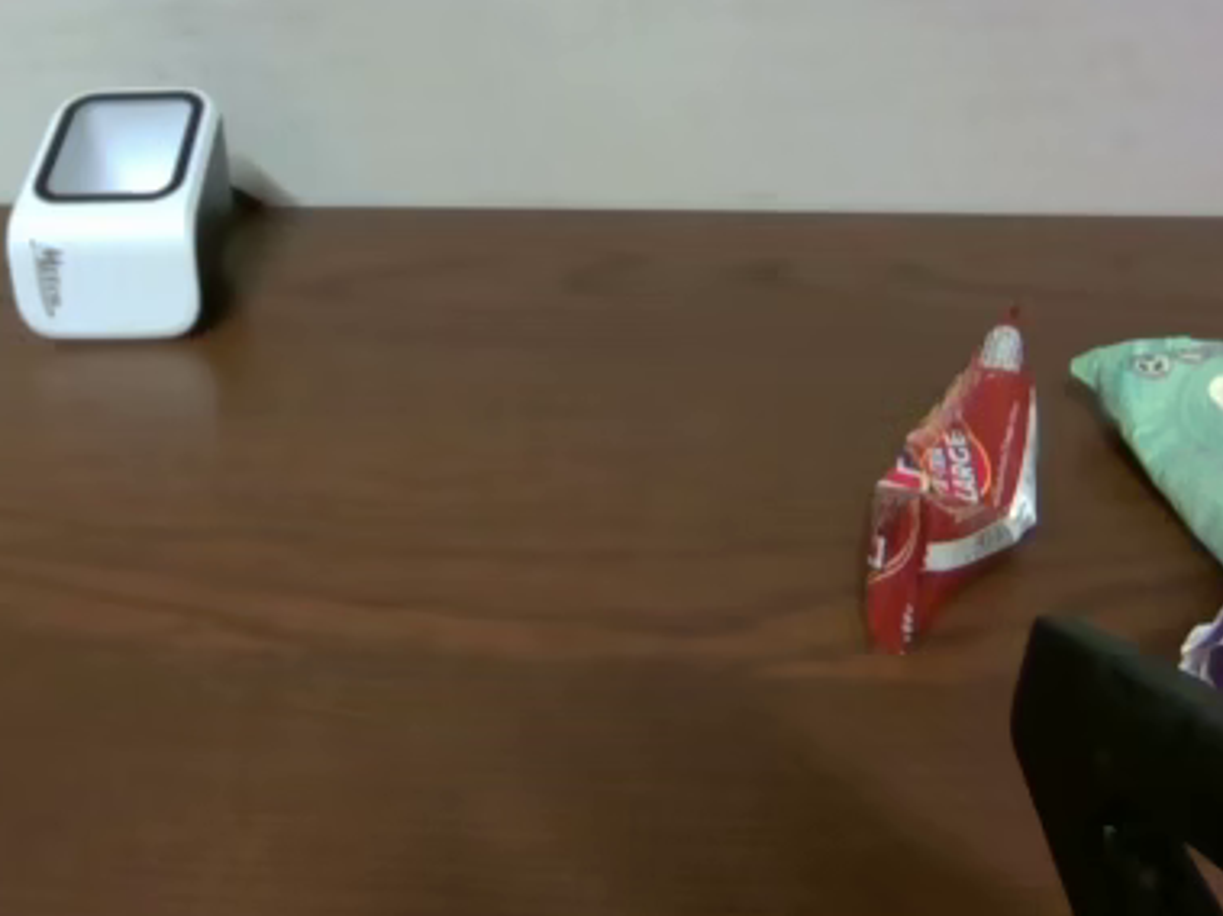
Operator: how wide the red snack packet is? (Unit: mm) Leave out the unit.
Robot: 45
